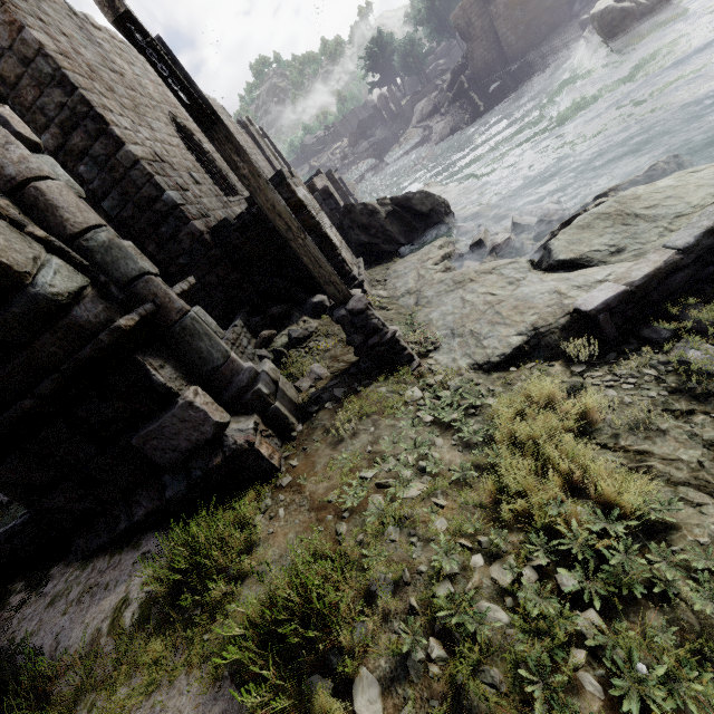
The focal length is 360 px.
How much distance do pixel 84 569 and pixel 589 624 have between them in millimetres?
5234

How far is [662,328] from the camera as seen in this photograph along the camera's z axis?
4184 millimetres

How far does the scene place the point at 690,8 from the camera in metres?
16.3

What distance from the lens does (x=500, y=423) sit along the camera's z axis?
3930 millimetres

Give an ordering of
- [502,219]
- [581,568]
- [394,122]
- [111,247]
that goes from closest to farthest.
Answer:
[581,568], [111,247], [502,219], [394,122]

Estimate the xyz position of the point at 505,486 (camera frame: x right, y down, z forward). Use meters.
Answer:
(1.30, 1.13, 3.11)

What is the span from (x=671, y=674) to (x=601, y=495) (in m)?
1.23

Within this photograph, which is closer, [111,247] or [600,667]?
[600,667]

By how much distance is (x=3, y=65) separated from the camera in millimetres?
6570

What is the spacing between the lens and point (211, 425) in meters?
4.11

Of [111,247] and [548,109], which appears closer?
[111,247]

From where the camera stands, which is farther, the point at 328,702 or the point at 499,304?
the point at 499,304

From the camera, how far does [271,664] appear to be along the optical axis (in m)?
2.49

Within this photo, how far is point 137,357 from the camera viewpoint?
3766 millimetres

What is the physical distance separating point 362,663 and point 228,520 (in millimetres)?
2046

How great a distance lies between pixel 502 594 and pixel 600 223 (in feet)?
20.6

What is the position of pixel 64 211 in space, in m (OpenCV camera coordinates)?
(-3.09, -1.54, 3.77)

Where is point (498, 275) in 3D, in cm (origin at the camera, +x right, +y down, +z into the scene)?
(268, -156, 679)

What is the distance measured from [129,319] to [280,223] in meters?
2.19

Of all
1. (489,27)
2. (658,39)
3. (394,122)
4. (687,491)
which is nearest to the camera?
(687,491)

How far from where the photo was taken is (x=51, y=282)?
330cm

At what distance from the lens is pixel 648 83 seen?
1568 cm

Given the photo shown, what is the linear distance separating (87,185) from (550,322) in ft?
30.5
